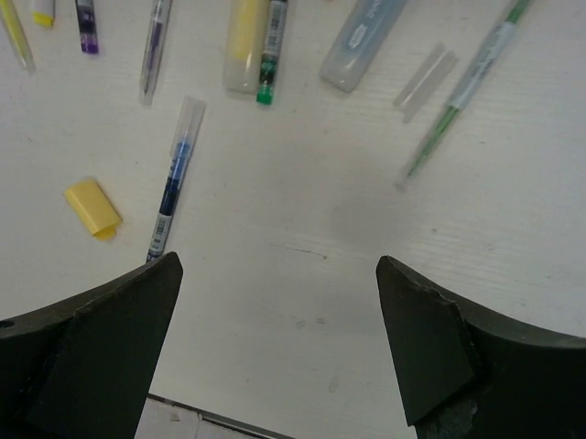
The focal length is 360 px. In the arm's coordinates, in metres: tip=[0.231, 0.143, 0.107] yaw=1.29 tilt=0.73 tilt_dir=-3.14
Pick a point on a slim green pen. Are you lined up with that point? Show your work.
Slim green pen: pixel (495, 43)
Going straight down, the gripper lands at: (319, 222)
Error right in the image ≈ 0.097 m
Error up in the image ≈ 0.107 m
Image right, in the arm's axes = (cos(yaw), sin(yaw)) = (cos(1.29), sin(1.29)) = (0.277, 0.961)
Image up, in the arm's axes = (-sin(yaw), cos(yaw)) = (-0.961, 0.277)
Move = error right × image right + error up × image up = 0.097 × (0.277, 0.961) + 0.107 × (-0.961, 0.277) = (-0.076, 0.123) m
Goal = tip + move = (0.231, 0.143) + (-0.076, 0.123) = (0.155, 0.266) m
Distance to move = √((-0.076)² + 0.123²) = 0.145 m
Lined up (within 0.02 m)? 0.145 ≥ 0.02, so no
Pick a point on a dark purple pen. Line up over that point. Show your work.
Dark purple pen: pixel (86, 17)
Going straight down, the gripper lands at: (319, 222)
Error right in the image ≈ -0.161 m
Error up in the image ≈ 0.136 m
Image right, in the arm's axes = (cos(yaw), sin(yaw)) = (cos(1.29), sin(1.29)) = (0.277, 0.961)
Image up, in the arm's axes = (-sin(yaw), cos(yaw)) = (-0.961, 0.277)
Move = error right × image right + error up × image up = -0.161 × (0.277, 0.961) + 0.136 × (-0.961, 0.277) = (-0.175, -0.117) m
Goal = tip + move = (0.231, 0.143) + (-0.175, -0.117) = (0.056, 0.026) m
Distance to move = √((-0.175)² + (-0.117)²) = 0.211 m
Lined up to begin with (within 0.02 m)? 0.211 ≥ 0.02, so no
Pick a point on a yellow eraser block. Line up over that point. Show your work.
Yellow eraser block: pixel (101, 219)
Going straight down, the gripper lands at: (319, 222)
Error right in the image ≈ -0.160 m
Error up in the image ≈ -0.002 m
Image right, in the arm's axes = (cos(yaw), sin(yaw)) = (cos(1.29), sin(1.29)) = (0.277, 0.961)
Image up, in the arm's axes = (-sin(yaw), cos(yaw)) = (-0.961, 0.277)
Move = error right × image right + error up × image up = -0.160 × (0.277, 0.961) + (-0.002) × (-0.961, 0.277) = (-0.042, -0.154) m
Goal = tip + move = (0.231, 0.143) + (-0.042, -0.154) = (0.189, -0.011) m
Distance to move = √((-0.042)² + (-0.154)²) = 0.160 m
Lined up to begin with (within 0.02 m)? 0.160 ≥ 0.02, so no
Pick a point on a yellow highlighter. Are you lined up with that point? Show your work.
Yellow highlighter: pixel (23, 55)
Going straight down, the gripper lands at: (319, 222)
Error right in the image ≈ -0.224 m
Error up in the image ≈ 0.116 m
Image right, in the arm's axes = (cos(yaw), sin(yaw)) = (cos(1.29), sin(1.29)) = (0.277, 0.961)
Image up, in the arm's axes = (-sin(yaw), cos(yaw)) = (-0.961, 0.277)
Move = error right × image right + error up × image up = -0.224 × (0.277, 0.961) + 0.116 × (-0.961, 0.277) = (-0.174, -0.183) m
Goal = tip + move = (0.231, 0.143) + (-0.174, -0.183) = (0.057, -0.040) m
Distance to move = √((-0.174)² + (-0.183)²) = 0.253 m
Lined up (within 0.02 m)? 0.253 ≥ 0.02, so no
